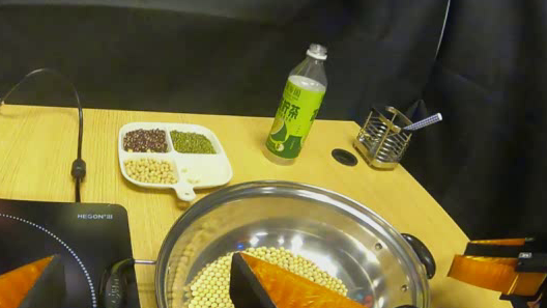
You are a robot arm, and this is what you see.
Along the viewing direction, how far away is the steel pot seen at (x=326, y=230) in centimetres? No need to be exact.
35
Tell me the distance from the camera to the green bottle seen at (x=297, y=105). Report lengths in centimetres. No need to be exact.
47
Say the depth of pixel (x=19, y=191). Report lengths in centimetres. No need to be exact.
29
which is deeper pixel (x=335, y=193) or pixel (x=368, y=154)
pixel (x=368, y=154)
